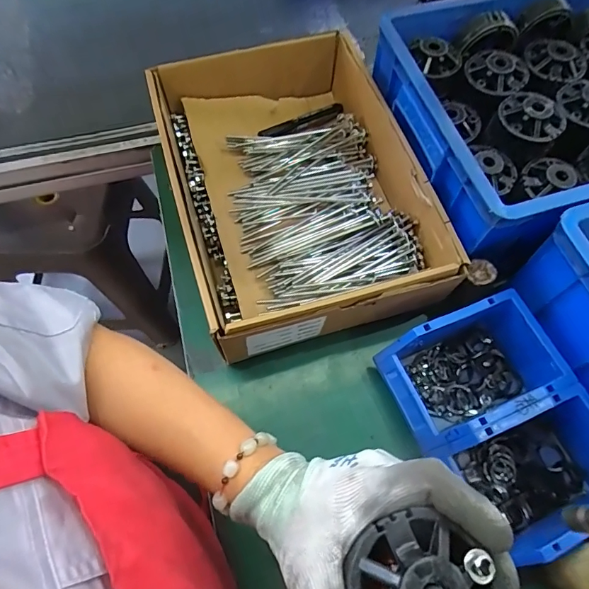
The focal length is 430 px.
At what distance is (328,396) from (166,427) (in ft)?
0.733

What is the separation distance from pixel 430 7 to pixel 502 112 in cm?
16.2

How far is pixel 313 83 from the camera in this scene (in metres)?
0.613

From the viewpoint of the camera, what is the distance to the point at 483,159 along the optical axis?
18.99 inches

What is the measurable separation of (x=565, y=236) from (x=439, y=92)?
0.239 meters

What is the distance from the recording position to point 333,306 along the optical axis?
0.409 metres

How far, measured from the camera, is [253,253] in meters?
0.480

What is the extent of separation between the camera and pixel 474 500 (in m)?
0.214

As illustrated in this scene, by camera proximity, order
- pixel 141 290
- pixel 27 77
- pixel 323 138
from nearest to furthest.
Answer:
pixel 323 138 → pixel 27 77 → pixel 141 290

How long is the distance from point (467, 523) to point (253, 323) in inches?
9.32

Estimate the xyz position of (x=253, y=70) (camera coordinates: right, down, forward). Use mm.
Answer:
(-54, -295, 568)

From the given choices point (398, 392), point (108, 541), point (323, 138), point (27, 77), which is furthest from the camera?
point (27, 77)

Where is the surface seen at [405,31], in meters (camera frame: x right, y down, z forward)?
(0.134, -0.319, 0.524)

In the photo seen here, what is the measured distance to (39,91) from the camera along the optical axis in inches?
28.23

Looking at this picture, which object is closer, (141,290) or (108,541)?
(108,541)

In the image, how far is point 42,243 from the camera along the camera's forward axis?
924mm

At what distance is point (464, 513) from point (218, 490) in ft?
0.493

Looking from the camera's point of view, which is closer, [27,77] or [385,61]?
[385,61]

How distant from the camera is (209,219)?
0.507 metres

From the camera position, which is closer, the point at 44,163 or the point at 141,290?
the point at 44,163

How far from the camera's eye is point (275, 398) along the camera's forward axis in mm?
479

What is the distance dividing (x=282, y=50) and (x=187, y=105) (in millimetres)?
143

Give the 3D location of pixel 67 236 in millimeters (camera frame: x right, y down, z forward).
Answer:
(-485, -125, 921)
